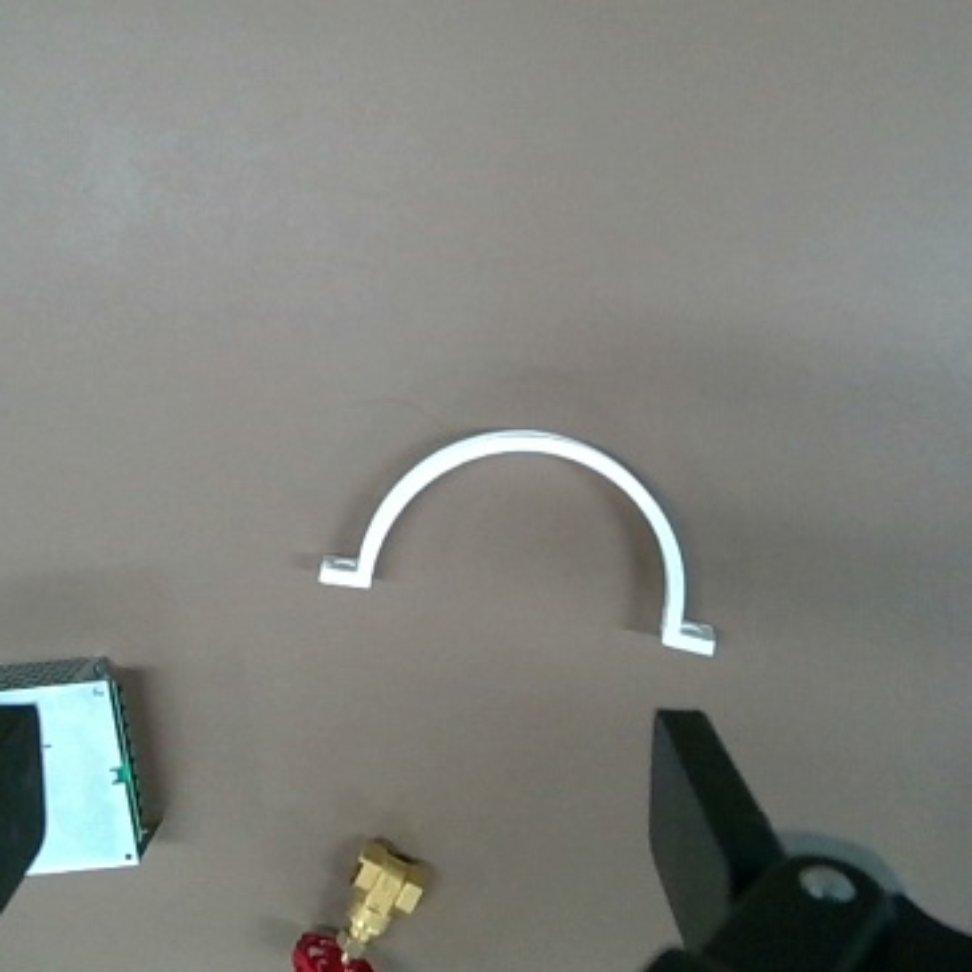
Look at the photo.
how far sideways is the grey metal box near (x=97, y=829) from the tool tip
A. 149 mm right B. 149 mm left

B.

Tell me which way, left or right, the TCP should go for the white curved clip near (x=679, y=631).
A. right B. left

A.

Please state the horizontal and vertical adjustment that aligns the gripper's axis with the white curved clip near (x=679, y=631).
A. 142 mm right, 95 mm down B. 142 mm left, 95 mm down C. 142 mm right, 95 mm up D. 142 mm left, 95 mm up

A.

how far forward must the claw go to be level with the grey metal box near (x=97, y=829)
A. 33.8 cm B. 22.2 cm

A.

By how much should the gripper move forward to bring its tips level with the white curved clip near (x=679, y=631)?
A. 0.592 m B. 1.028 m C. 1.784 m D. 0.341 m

D.

